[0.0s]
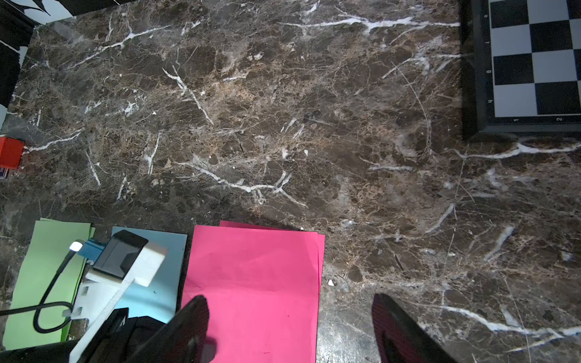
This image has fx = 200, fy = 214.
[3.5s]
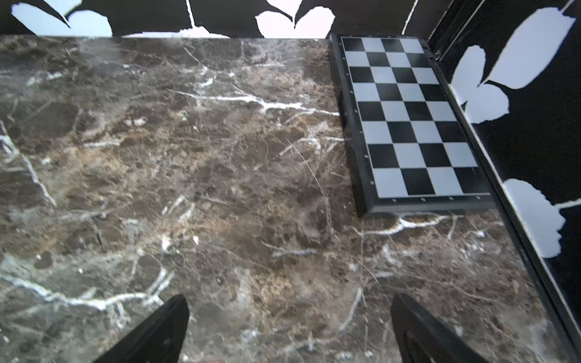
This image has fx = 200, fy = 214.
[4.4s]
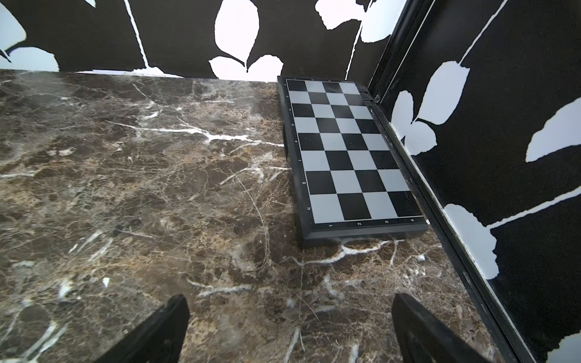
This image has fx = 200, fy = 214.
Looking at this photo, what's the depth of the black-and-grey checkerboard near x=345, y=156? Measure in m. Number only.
0.271
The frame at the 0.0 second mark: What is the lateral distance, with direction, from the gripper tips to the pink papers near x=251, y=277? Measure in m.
0.041 left
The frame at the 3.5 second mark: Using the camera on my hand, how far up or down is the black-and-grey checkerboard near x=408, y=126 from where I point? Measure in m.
0.036 up
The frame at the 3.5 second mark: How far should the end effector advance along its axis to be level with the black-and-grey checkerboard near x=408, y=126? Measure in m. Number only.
0.205
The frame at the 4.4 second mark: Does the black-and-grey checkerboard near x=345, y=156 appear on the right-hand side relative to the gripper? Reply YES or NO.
YES
